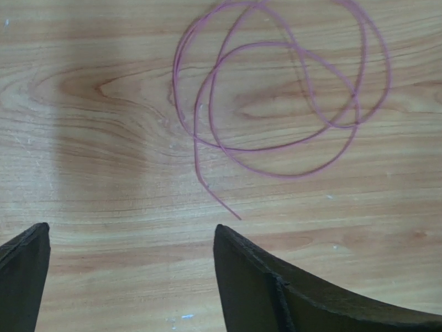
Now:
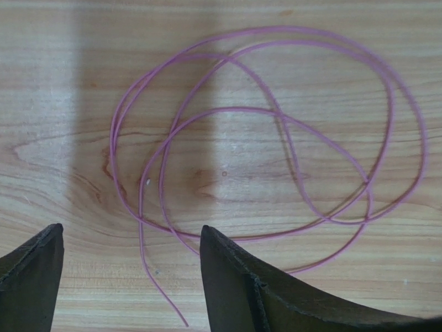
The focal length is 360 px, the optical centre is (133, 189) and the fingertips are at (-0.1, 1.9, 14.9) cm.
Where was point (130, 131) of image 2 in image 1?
[187, 66]
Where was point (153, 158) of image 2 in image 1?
[205, 87]
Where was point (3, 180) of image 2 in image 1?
[88, 114]
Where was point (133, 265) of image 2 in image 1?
[191, 181]
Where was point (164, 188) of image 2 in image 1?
[213, 111]
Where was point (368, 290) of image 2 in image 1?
[364, 185]
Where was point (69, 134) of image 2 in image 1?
[142, 71]
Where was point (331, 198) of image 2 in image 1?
[331, 109]
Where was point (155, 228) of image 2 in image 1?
[207, 146]
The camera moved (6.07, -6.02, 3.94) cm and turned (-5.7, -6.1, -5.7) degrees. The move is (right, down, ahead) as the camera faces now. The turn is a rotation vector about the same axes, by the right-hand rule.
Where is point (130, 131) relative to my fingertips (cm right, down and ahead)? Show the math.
Same point in image 1: (187, 66)
Lens distortion: small
Without the rotation = (187, 66) rotated by (5.7, 6.1, 5.7) degrees = (245, 29)
Shift in x = 245 - 130 = 115 px
Pixels from centre = 245 - 133 = 112 px
Depth = (focal length * move right - pixels from centre * move ahead) / shift = (360 * 6.07 - 112 * 3.94) / 115 = (2185.2 - 441.28) / 115 = 1743.92 / 115 = 15.2 cm
Right of the camera = (x - centre x) * depth / focal length = (130 - 133) * 15.2 / 360 = -0.1 cm
Down from the camera = (y - centre y) * depth / focal length = (131 - 189) * 15.2 / 360 = -2.4 cm
From the fingertips = (right, down, depth) - fingertips = (-0.1, -2.4, 15.2) - (-0.1, 1.9, 14.9) = (0.0, -4.3, 0.3) cm
Would the fingertips close on that exact spot? no
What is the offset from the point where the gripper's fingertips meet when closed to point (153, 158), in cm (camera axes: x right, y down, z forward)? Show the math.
Same point in image 1: (205, 87)
Lens distortion: small
Without the rotation = (205, 87) rotated by (5.7, 6.1, 5.7) degrees = (261, 54)
Shift in x = 261 - 153 = 108 px
Pixels from centre = 261 - 133 = 128 px
Depth = (focal length * move right - pixels from centre * move ahead) / shift = (360 * 6.07 - 128 * 3.94) / 108 = (2185.2 - 504.32) / 108 = 1680.88 / 108 = 15.6 cm
Right of the camera = (x - centre x) * depth / focal length = (153 - 133) * 15.6 / 360 = 0.9 cm
Down from the camera = (y - centre y) * depth / focal length = (158 - 189) * 15.6 / 360 = -1.3 cm
From the fingertips = (right, down, depth) - fingertips = (0.9, -1.3, 15.6) - (-0.1, 1.9, 14.9) = (1.0, -3.2, 0.7) cm
Would the fingertips close on that exact spot? no
